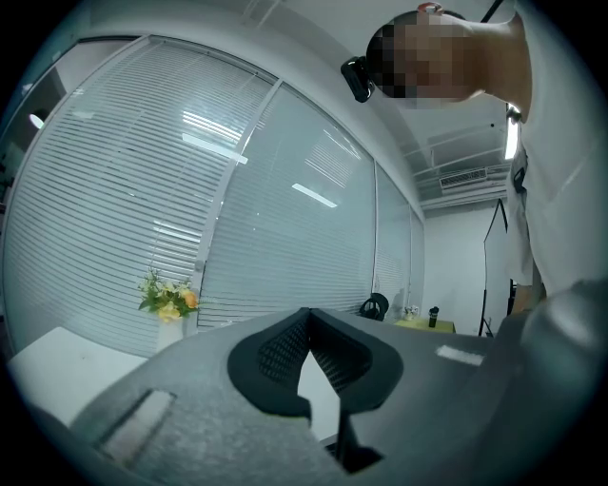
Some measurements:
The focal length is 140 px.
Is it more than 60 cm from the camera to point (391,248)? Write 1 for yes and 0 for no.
1
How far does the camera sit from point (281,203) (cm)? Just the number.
64.8
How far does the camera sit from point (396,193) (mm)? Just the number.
1582
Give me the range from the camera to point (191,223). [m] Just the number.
0.423
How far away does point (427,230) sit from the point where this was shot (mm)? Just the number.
2494
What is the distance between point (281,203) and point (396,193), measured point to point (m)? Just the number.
1.642
